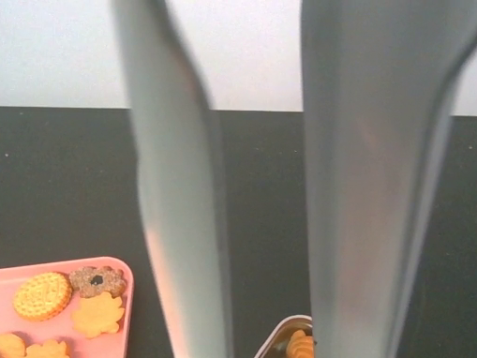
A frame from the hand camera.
What's the camera's distance to the dark brown cookie @ (94, 280)? Round it. Tell me briefly.
Answer: 36 centimetres from the camera.
The orange cookie @ (99, 313) less wide than 7 centimetres? Answer yes or no.
Answer: yes
How distant is the dark brown cookie @ (94, 280) from the orange cookie @ (99, 313)? Round it. Tell me briefly.
Answer: About 4 centimetres, straight-line.
